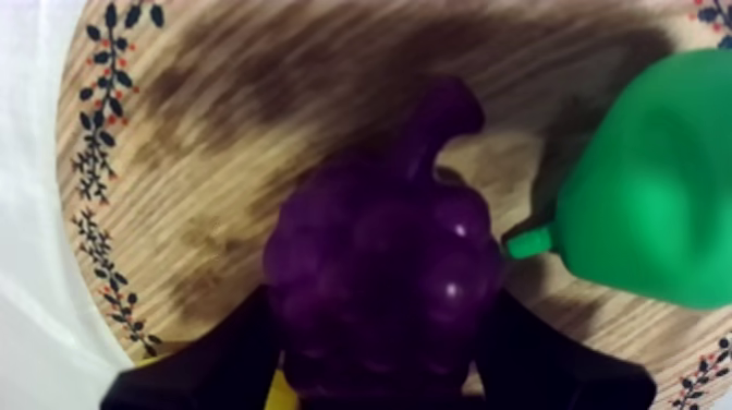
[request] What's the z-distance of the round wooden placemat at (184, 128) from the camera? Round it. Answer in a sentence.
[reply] I'd estimate 14 cm.
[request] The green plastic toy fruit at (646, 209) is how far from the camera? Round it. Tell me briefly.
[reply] Depth: 8 cm.
